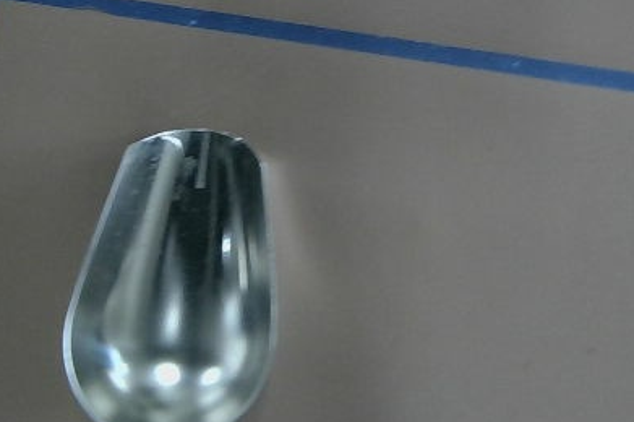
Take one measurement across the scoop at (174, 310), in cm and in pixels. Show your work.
Actual size ≈ 10.1 cm
Endpoints: (67, 310), (276, 310)
Size in the image = 276 − 67 = 209 px
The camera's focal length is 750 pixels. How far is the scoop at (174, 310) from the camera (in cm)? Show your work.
Distance = focal length × actual size ÷ size in the image = 750 × 10.1 ÷ 209 = 36.2 cm
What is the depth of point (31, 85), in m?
0.40
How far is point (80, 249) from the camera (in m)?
0.40
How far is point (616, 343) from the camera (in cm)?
37.9
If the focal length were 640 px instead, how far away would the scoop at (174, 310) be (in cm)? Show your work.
Distance = focal length × actual size ÷ size in the image = 640 × 10.1 ÷ 209 = 30.9 cm
